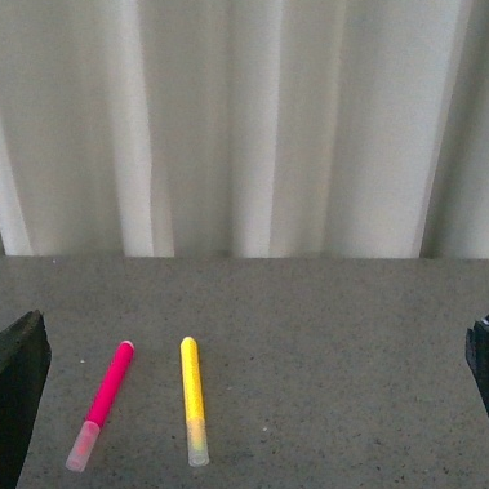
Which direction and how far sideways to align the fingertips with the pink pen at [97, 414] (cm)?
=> From here, 10.1 centimeters left.
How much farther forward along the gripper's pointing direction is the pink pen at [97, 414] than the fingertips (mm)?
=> Approximately 208 millimeters.
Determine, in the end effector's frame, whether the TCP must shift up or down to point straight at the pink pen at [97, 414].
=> Move down.
